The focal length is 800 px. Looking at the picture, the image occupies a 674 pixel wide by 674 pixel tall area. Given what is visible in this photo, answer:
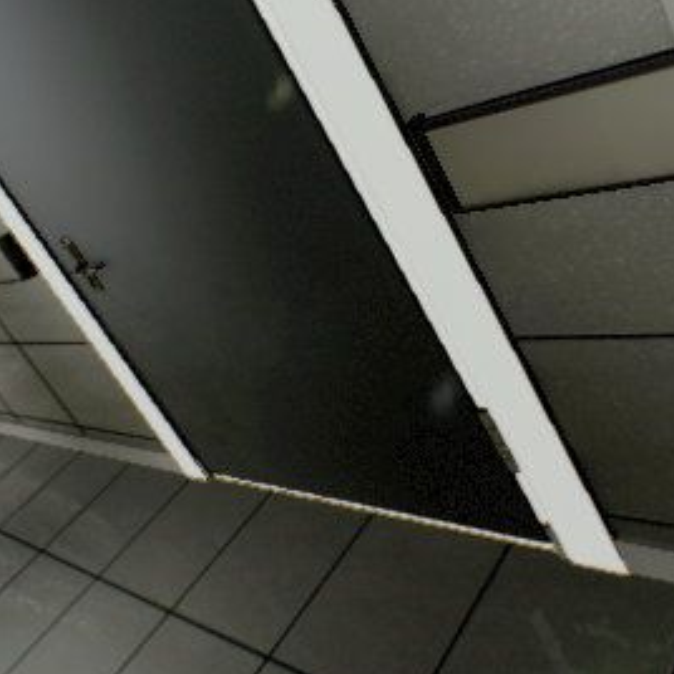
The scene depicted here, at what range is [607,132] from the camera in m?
1.12

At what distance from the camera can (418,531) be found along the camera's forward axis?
92.0 inches

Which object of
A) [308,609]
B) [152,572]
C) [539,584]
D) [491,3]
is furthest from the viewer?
[152,572]

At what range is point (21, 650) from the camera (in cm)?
287

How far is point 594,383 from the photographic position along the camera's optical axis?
1.57 meters

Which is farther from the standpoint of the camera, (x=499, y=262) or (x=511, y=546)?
(x=511, y=546)

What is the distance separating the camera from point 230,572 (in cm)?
263

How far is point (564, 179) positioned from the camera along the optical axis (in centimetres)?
123

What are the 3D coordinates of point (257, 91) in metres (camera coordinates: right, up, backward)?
(-0.16, 0.50, -1.58)

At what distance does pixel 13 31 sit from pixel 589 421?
65.8 inches

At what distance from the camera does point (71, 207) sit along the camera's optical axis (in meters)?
2.42

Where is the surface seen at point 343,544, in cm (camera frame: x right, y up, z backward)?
(2, -58, -246)

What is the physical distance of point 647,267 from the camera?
1.31m

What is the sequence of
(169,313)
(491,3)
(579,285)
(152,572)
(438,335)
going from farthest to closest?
(152,572) > (169,313) > (438,335) > (579,285) > (491,3)

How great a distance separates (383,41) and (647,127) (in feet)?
1.57

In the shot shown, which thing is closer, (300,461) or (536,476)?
(536,476)

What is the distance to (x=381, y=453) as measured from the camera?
2233mm

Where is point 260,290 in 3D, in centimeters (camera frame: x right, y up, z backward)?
(-19, 13, -207)

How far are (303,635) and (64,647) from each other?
3.13 ft

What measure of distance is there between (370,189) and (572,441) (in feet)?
2.24

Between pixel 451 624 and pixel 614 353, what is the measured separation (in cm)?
87

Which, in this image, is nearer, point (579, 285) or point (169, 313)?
point (579, 285)

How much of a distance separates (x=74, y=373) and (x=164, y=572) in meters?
1.02
